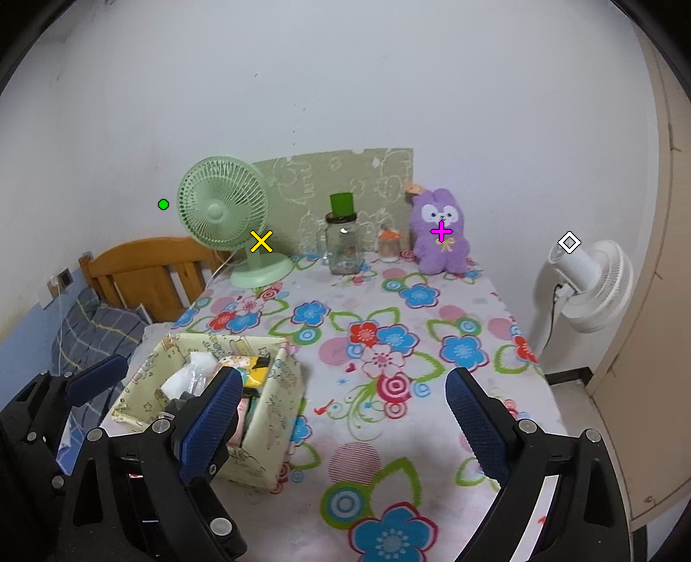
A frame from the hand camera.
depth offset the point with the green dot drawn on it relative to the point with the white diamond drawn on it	21 cm
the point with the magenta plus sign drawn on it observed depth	57 cm
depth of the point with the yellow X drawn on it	76 cm
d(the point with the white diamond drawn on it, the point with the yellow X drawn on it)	88 cm
